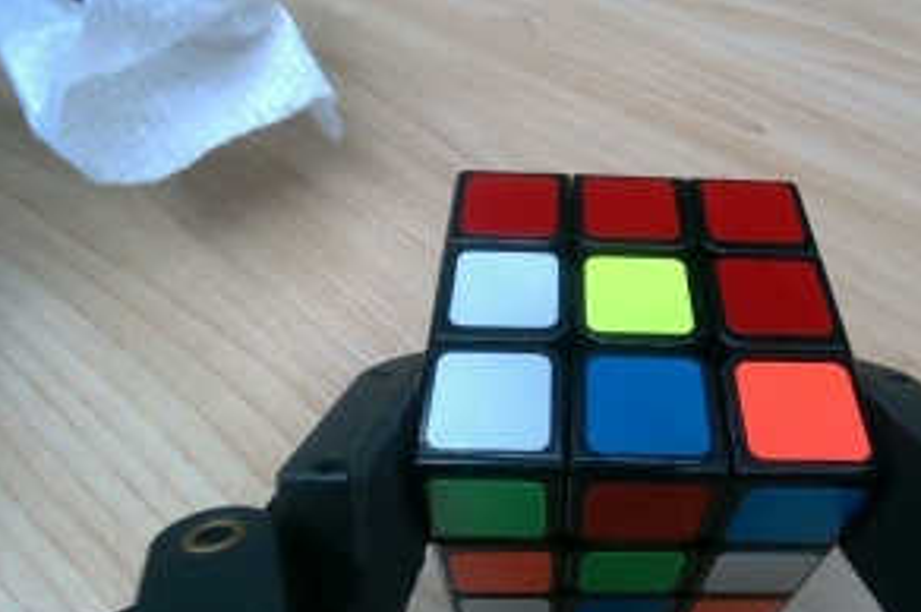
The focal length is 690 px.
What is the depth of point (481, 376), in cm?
7.8
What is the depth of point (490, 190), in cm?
9.5
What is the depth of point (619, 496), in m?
0.077
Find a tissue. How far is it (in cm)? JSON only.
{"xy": [149, 77], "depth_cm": 16.5}
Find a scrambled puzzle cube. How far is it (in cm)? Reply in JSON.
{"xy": [648, 449], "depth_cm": 7.4}
